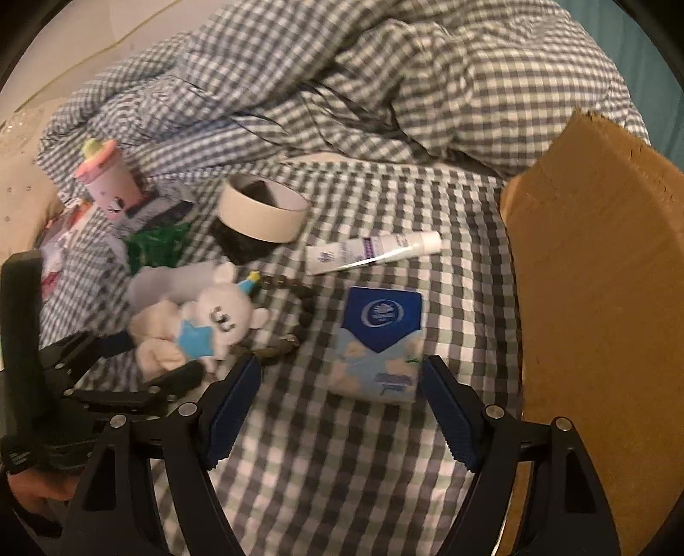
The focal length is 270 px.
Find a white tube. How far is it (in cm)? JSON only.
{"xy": [372, 252], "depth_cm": 21.4}
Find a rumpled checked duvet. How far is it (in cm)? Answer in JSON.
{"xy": [364, 86], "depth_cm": 23.6}
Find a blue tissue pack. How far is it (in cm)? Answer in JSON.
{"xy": [378, 342], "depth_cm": 15.7}
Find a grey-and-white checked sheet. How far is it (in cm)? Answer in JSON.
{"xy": [342, 471], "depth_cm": 13.5}
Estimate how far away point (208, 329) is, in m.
0.16
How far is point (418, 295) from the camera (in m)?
0.17
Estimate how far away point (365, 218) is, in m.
0.25
